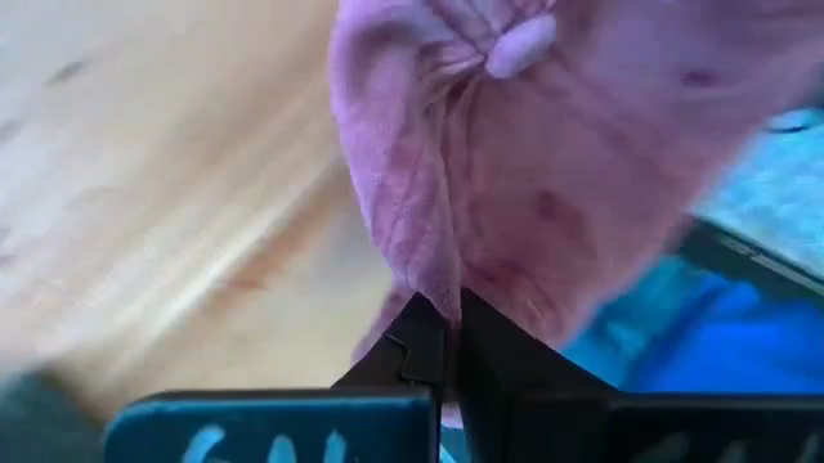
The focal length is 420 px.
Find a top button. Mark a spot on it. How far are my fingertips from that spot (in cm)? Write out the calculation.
Where the fingertips would meet: pixel (453, 308), depth ≈ 11.0 cm
Top button: pixel (518, 48), depth ≈ 12.5 cm
Forward = object depth − fingertip depth = 12.5 − 11.0 = 1.5 cm
Right of the fingertips ≈ 2.1 cm
Down from the fingertips ≈ -7.6 cm
Straight-line distance = √(forward² + right² + down²) = √(1.5² + 2.1² + (-7.6)²) = 8.0 cm
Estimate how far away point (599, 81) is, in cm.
14.0
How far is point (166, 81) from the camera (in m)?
0.10
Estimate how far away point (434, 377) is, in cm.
6.1
